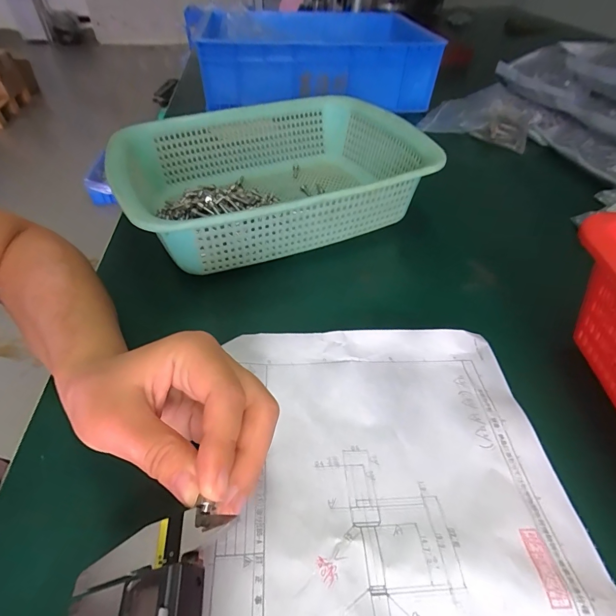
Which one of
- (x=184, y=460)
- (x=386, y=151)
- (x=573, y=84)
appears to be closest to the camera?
(x=184, y=460)

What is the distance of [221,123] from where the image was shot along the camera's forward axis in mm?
423

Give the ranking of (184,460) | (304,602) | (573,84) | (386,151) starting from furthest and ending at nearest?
(573,84) > (386,151) > (304,602) > (184,460)

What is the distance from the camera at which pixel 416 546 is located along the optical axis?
19.6cm

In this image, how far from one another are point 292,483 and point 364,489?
42 mm

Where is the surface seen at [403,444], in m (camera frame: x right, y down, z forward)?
(0.062, 0.088, 0.241)

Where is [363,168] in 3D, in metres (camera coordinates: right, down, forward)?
(0.069, -0.175, 0.468)

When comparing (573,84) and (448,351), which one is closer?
(448,351)

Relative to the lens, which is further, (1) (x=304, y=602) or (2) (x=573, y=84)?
(2) (x=573, y=84)

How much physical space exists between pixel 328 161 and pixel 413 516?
0.424 m

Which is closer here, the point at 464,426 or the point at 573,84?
the point at 464,426

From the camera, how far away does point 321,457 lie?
23.0 cm

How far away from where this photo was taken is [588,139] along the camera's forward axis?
52.8 centimetres

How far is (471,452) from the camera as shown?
0.236 metres

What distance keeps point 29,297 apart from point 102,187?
1.547 metres

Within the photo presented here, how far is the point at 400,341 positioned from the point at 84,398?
0.704ft

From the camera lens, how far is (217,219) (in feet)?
0.911

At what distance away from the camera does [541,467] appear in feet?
0.751

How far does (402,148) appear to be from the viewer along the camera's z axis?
40.0 centimetres

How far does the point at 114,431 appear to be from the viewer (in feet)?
0.518

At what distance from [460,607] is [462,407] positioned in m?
0.115

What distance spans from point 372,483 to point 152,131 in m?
0.401

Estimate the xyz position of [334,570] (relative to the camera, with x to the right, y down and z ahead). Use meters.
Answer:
(0.013, 0.130, 0.185)
